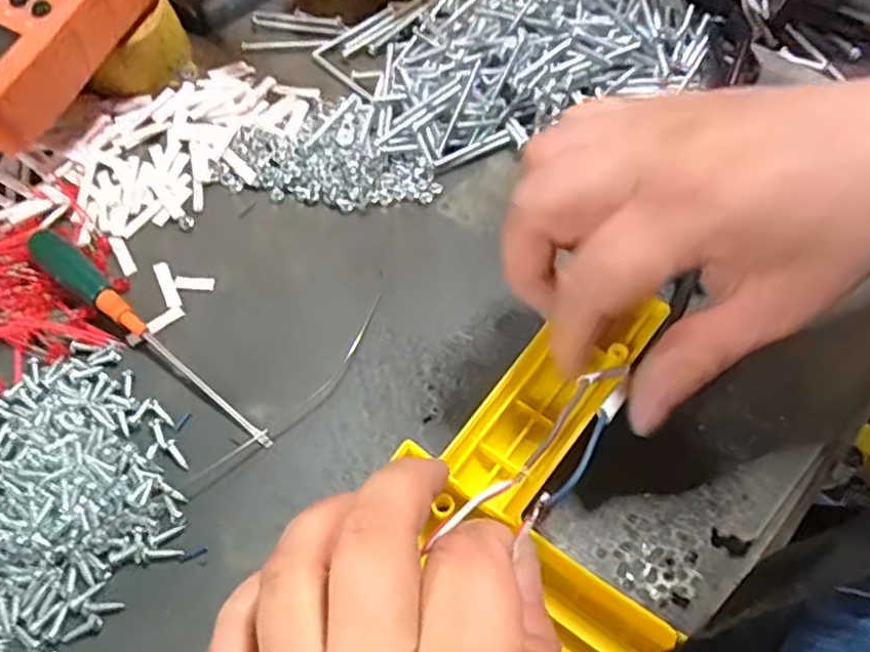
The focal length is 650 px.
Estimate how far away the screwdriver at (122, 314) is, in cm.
27.9
